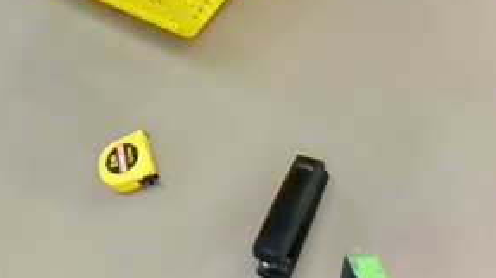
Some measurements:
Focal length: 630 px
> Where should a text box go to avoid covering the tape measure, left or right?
Right.
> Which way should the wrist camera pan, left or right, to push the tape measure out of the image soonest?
Right.
